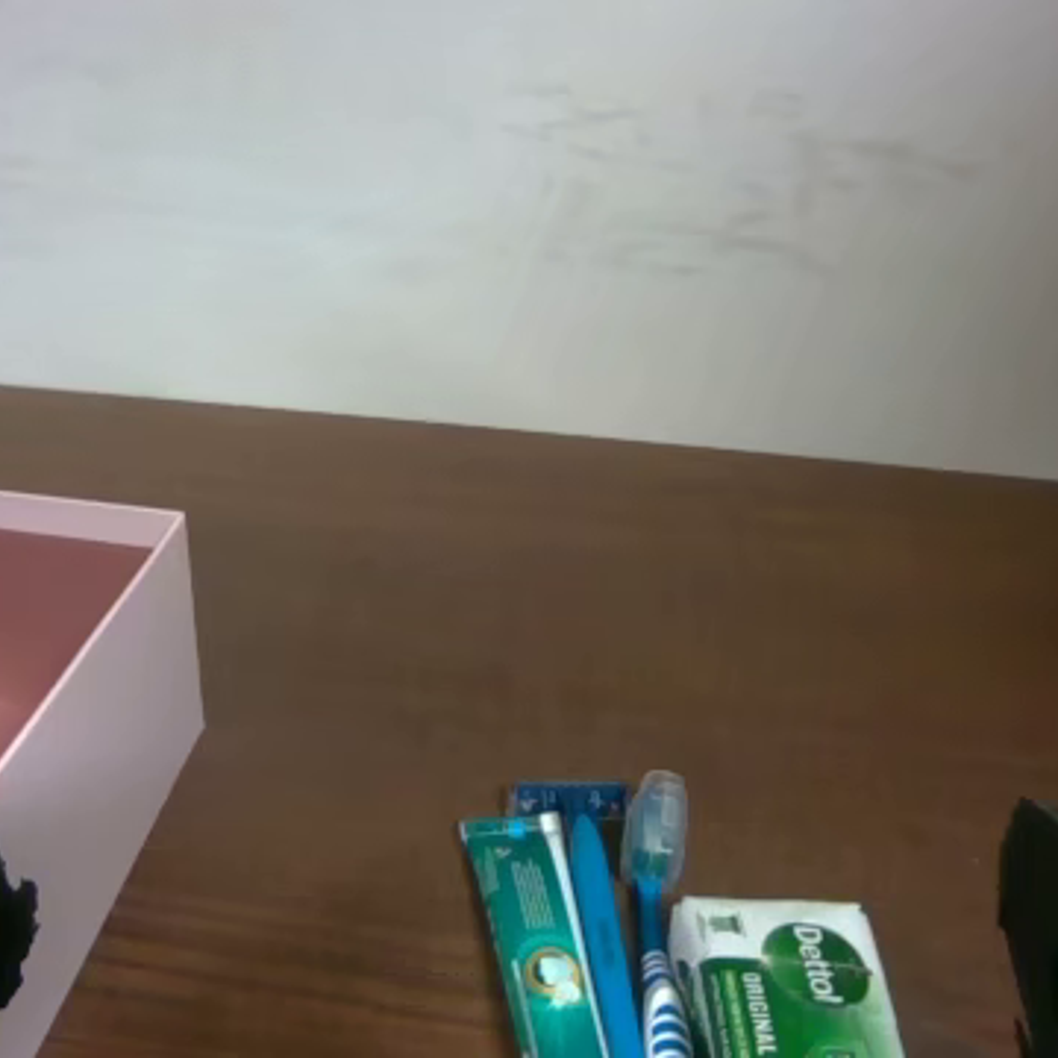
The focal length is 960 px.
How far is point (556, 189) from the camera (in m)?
0.565
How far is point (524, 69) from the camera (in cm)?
53.4
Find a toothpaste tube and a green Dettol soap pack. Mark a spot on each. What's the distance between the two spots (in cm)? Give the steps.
Toothpaste tube: pixel (515, 847), depth: about 30.6 cm
Green Dettol soap pack: pixel (777, 956), depth: about 25.1 cm
Offset across the image: about 6.7 cm
Depth offset = 30.6 - 25.1 = 5.5 cm
Straight-line distance = sqrt(offset across the image^2 + depth offset^2) = sqrt(6.7^2 + 5.5^2) = 8.7 cm
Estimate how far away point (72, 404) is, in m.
0.623
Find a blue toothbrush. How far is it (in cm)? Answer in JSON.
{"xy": [659, 809], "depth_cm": 30.7}
